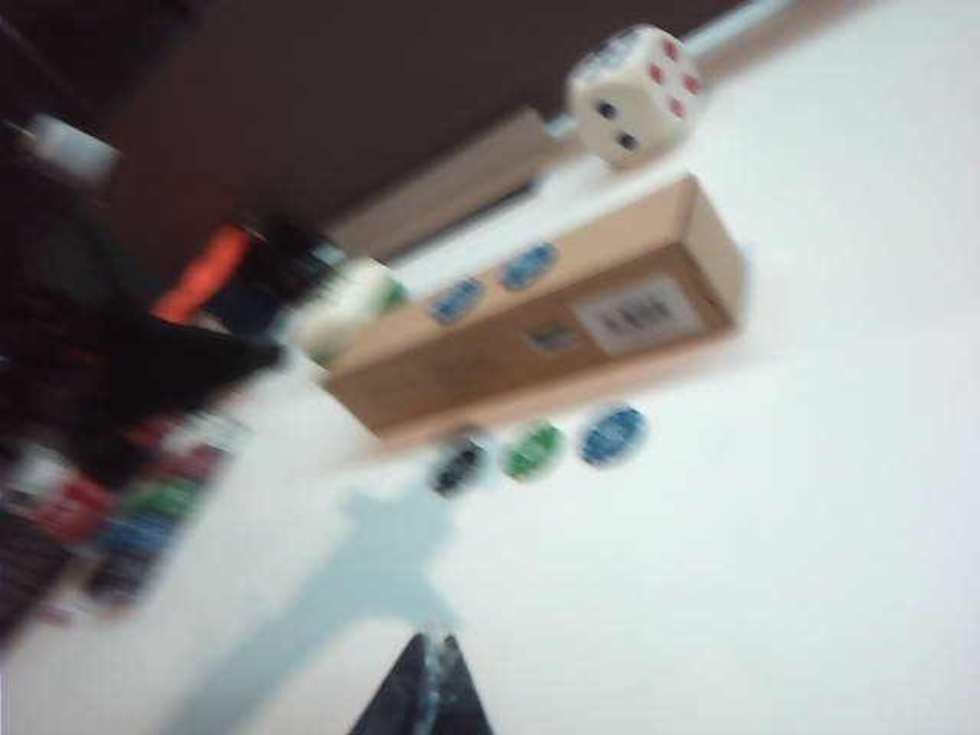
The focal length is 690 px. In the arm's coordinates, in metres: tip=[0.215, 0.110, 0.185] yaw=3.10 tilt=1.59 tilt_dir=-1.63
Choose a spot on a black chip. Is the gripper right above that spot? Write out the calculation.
Black chip: pixel (458, 466)
Where the gripper would land: below the image
Error right in the image ~ -0.136 m
Error up in the image ~ 0.283 m
Image right, in the arm's axes = (cos(yaw), sin(yaw)) = (cos(3.10), sin(3.10)) = (-0.999, 0.042)
Image up, in the arm's axes = (-sin(yaw), cos(yaw)) = (-0.042, -0.999)
Move = error right * image right + error up * image up = -0.136 * (-0.999, 0.042) + 0.283 * (-0.042, -0.999) = (0.124, -0.288) m
Goal = tip + move = (0.215, 0.110) + (0.124, -0.288) = (0.339, -0.178) m
Length of the move = sqrt(0.124**2 + (-0.288)**2) = 0.314 m
Lined up (within 0.02 m)? 0.314 >= 0.02, so no
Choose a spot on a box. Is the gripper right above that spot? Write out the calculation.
Box: pixel (674, 230)
Where the gripper would land: below the image
Error right in the image ~ 0.051 m
Error up in the image ~ 0.266 m
Image right, in the arm's axes = (cos(yaw), sin(yaw)) = (cos(3.10), sin(3.10)) = (-0.999, 0.042)
Image up, in the arm's axes = (-sin(yaw), cos(yaw)) = (-0.042, -0.999)
Move = error right * image right + error up * image up = 0.051 * (-0.999, 0.042) + 0.266 * (-0.042, -0.999) = (-0.062, -0.264) m
Goal = tip + move = (0.215, 0.110) + (-0.062, -0.264) = (0.153, -0.154) m
Length of the move = sqrt((-0.062)**2 + (-0.264)**2) = 0.271 m
Lined up (within 0.02 m)? 0.271 >= 0.02, so no
